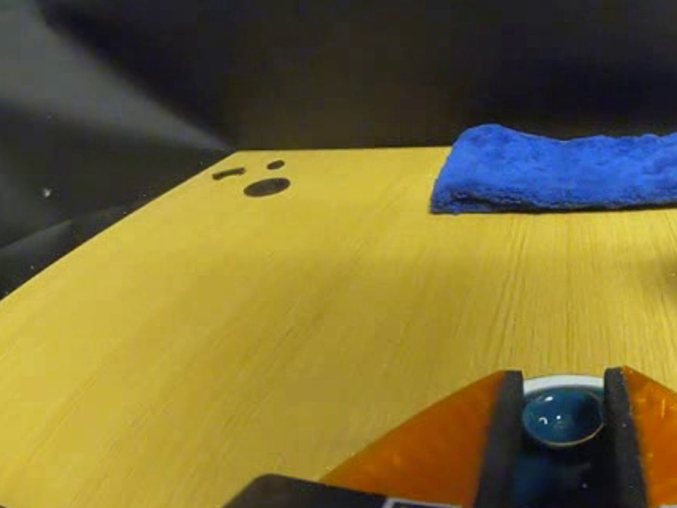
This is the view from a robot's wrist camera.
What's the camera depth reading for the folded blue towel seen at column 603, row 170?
40.8 cm
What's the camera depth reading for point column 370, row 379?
26.7 cm
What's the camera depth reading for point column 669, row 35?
37.1 cm
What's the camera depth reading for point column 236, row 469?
22.4 cm
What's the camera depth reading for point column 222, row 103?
65.3 cm
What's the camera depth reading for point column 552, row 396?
12.7 cm
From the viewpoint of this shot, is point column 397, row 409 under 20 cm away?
no
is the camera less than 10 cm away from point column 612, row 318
no
